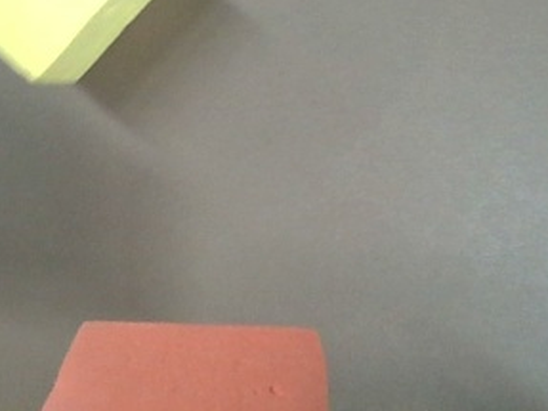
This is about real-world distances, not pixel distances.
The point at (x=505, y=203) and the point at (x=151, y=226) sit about 14.3 centimeters from each other.
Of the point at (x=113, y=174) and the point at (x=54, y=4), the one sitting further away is the point at (x=113, y=174).
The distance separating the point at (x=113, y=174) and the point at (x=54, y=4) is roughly 8.6 centimeters.
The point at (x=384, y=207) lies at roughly 30.2 centimeters from the camera.
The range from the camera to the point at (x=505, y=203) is 30.3 centimeters.
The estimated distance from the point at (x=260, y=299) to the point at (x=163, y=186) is 6.2 centimeters.
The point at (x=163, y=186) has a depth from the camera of 29.9 centimeters.
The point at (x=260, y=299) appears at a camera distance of 30.8 centimeters.
